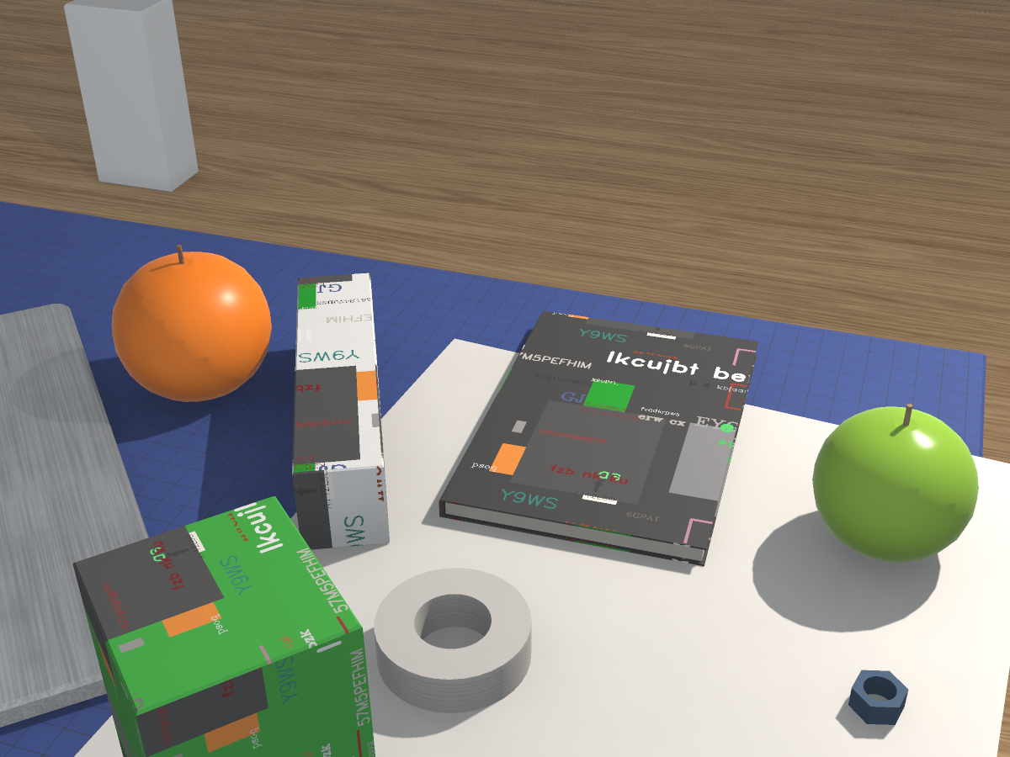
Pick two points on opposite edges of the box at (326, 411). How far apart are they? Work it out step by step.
Actual size ~ 4.1 cm
Endpoints: (293, 414), (380, 408)
Size in pixels = sqrt((380 - 293)**2 + (414 - 408)**2) = 87 px
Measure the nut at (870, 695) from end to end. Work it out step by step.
Actual size ~ 2.0 cm
Endpoints: (851, 692), (905, 703)
Size in pixels = sqrt((905 - 851)**2 + (703 - 692)**2) = 55 px
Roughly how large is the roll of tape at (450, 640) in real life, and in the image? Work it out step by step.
Actual size ~ 6.3 cm
Endpoints: (375, 640), (530, 640)
Size in pixels = 530 - 375 = 155 px
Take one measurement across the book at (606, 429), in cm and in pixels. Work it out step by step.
Actual size ~ 12.7 cm
Endpoints: (490, 408), (732, 453)
Size in pixels = sqrt((732 - 490)**2 + (453 - 408)**2) = 246 px
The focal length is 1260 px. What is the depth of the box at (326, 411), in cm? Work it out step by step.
Depth = focal length * actual size / size in pixels = 1260 * 4.1 / 87 = 59.4 cm
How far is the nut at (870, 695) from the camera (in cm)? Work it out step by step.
Depth = focal length * actual size / size in pixels = 1260 * 2.0 / 55 = 45.8 cm
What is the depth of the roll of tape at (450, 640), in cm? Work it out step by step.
Depth = focal length * actual size / size in pixels = 1260 * 6.3 / 155 = 51.2 cm
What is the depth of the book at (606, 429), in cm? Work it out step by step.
Depth = focal length * actual size / size in pixels = 1260 * 12.7 / 246 = 65.0 cm
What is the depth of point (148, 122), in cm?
274.8
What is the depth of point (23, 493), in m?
0.602
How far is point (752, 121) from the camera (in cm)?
315.7
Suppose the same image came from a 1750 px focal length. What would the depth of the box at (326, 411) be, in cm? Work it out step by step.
Depth = focal length * actual size / size in pixels = 1750 * 4.1 / 87 = 82.5 cm
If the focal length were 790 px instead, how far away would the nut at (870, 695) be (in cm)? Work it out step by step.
Depth = focal length * actual size / size in pixels = 790 * 2.0 / 55 = 28.7 cm
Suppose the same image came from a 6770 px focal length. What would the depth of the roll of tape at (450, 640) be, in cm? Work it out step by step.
Depth = focal length * actual size / size in pixels = 6770 * 6.3 / 155 = 275.2 cm
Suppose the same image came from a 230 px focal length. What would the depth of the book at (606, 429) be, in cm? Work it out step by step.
Depth = focal length * actual size / size in pixels = 230 * 12.7 / 246 = 11.9 cm
